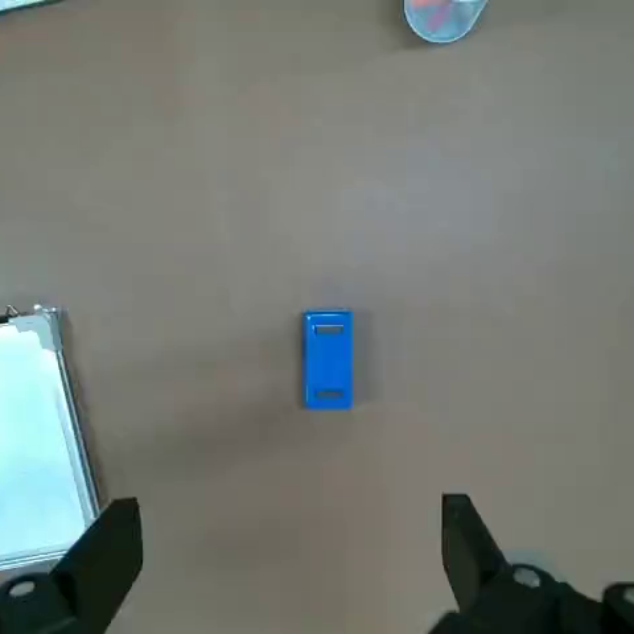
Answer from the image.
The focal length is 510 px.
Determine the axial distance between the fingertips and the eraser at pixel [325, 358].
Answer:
That'd be 401mm.
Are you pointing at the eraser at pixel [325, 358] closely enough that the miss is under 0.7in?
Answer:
no
